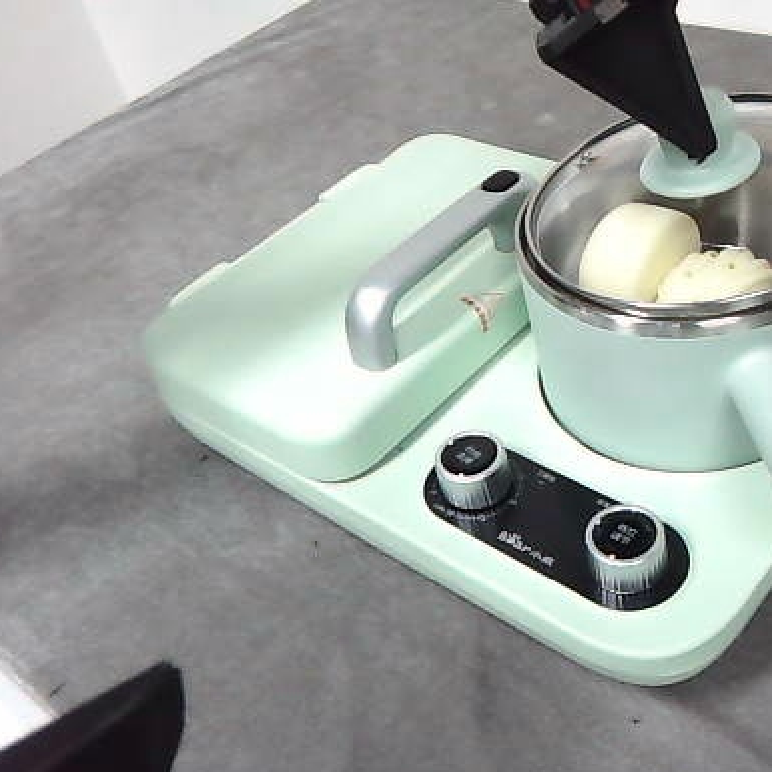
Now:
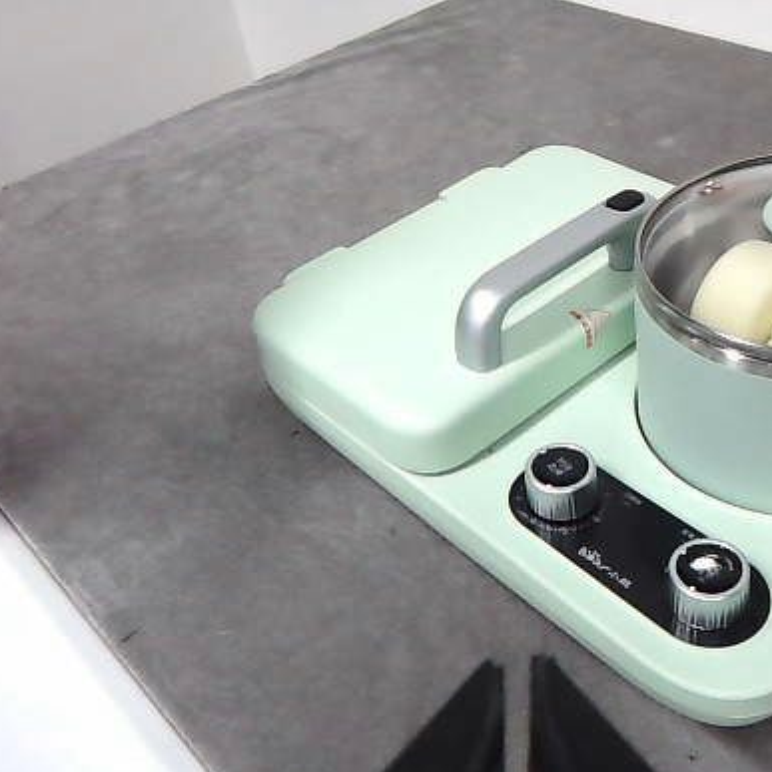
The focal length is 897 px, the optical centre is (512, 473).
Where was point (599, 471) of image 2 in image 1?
[509, 454]
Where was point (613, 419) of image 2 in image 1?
[518, 401]
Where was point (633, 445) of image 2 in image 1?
[540, 424]
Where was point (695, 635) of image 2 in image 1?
[621, 601]
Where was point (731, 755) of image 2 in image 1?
[673, 712]
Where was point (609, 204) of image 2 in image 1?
[484, 186]
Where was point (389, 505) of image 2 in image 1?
[310, 517]
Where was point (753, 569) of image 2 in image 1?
[668, 528]
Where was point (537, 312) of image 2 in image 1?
[427, 303]
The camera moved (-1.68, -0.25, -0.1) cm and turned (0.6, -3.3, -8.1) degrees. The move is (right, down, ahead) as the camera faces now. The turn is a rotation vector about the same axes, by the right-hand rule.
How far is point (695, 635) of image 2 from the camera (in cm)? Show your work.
In image 1: (621, 601)
Lens distortion: small
With the camera's turn undone = (621, 601) rotated by (-0.6, 3.3, 8.1) degrees = (654, 630)
Parallax in x = 654 − 695 = -41 px
Pixels from centre = 654 − 512 = 142 px
Depth = (focal length × move right − pixels from centre × move ahead) / parallax = (897 × (-1.68) − 142 × (-0.1)) / (-41) = (-1506.96 − (-14.2)) / (-41) = -1492.76 / (-41) = 36.4 cm
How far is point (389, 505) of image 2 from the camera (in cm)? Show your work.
In image 1: (310, 517)
Lens distortion: small
With the camera's turn undone = (310, 517) rotated by (-0.6, 3.3, 8.1) degrees = (359, 501)
Parallax in x = 359 − 389 = -30 px
Pixels from centre = 359 − 512 = -153 px
Depth = (focal length × move right − pixels from centre × move ahead) / parallax = (897 × (-1.68) − (-153) × (-0.1)) / (-30) = (-1506.96 − 15.3) / (-30) = -1522.26 / (-30) = 50.7 cm
